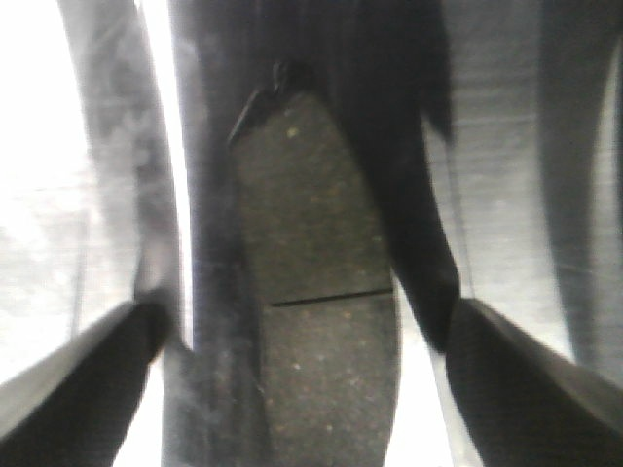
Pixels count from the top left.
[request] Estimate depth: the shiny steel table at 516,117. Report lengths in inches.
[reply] Around 5.0 inches
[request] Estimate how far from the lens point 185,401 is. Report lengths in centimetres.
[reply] Around 13.2 centimetres
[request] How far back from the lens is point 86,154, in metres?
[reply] Around 0.119 metres
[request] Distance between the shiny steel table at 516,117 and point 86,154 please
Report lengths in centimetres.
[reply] Around 11.0 centimetres
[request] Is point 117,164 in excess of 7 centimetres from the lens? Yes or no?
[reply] Yes
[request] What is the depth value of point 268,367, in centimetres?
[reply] Around 12.7 centimetres
